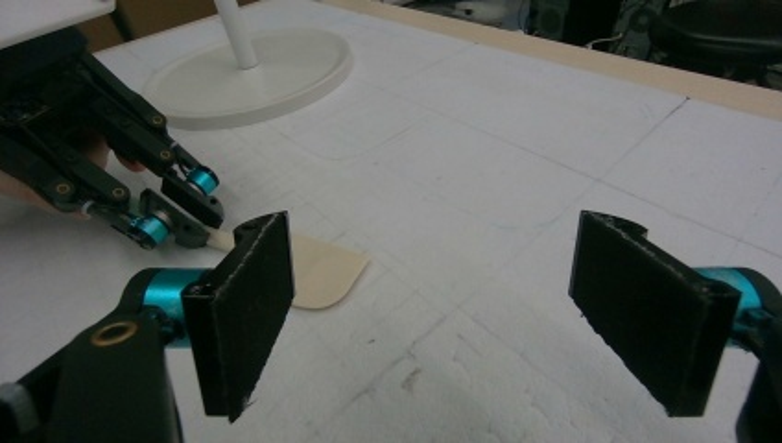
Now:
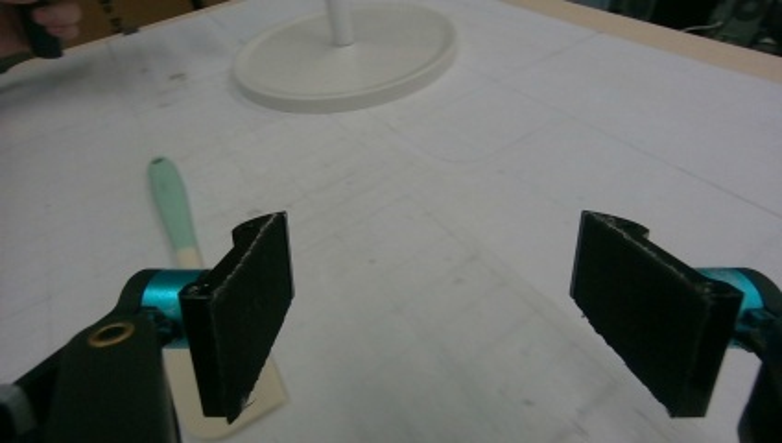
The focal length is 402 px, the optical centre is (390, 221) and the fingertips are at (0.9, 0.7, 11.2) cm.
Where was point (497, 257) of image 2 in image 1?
[362, 232]
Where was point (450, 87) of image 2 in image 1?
[342, 98]
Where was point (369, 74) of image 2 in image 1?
[268, 91]
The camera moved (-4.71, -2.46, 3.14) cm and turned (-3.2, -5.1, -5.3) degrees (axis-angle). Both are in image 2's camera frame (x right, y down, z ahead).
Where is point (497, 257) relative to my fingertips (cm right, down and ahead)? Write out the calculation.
Same point in image 1: (362, 232)
Lens distortion: small
With the camera's turn undone = (362, 232) rotated by (3.2, 5.1, 5.3) degrees = (398, 209)
Disparity in x = 398 − 497 = -99 px
Pixels from centre = 398 − 390 = 8 px
Depth = (focal length × move right − pixels from centre × move ahead) ÷ disparity = (402 × (-4.71) − 8 × 3.14) ÷ (-99) = (-1893.42 − 25.12) ÷ (-99) = -1918.54 ÷ (-99) = 19.4 cm
Right of the camera = (x − centre x) × depth ÷ focal length = (497 − 390) × 19.4 ÷ 402 = 5.2 cm
Down from the camera = (y − centre y) × depth ÷ focal length = (257 − 221) × 19.4 ÷ 402 = 1.7 cm
From the fingertips = (right, down, depth) − fingertips = (5.2, 1.7, 19.4) − (0.9, 0.7, 11.2) = (4.3, 1.0, 8.2) cm
Between the fingers? no
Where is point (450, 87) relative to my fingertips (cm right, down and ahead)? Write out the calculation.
Same point in image 1: (342, 98)
Lens distortion: small
With the camera's turn undone = (342, 98) rotated by (3.2, 5.1, 5.3) degrees = (390, 71)
Disparity in x = 390 − 450 = -60 px
Pixels from centre = 390 − 390 = 0 px
Depth = (focal length × move right − pixels from centre × move ahead) ÷ disparity = (402 × (-4.71) − 0 × 3.14) ÷ (-60) = (-1893.42 − 0) ÷ (-60) = -1893.42 ÷ (-60) = 31.6 cm
Right of the camera = (x − centre x) × depth ÷ focal length = (450 − 390) × 31.6 ÷ 402 = 4.7 cm
Down from the camera = (y − centre y) × depth ÷ focal length = (87 − 221) × 31.6 ÷ 402 = -10.5 cm
From the fingertips = (right, down, depth) − fingertips = (4.7, -10.5, 31.6) − (0.9, 0.7, 11.2) = (3.8, -11.2, 20.4) cm
Between the fingers? no
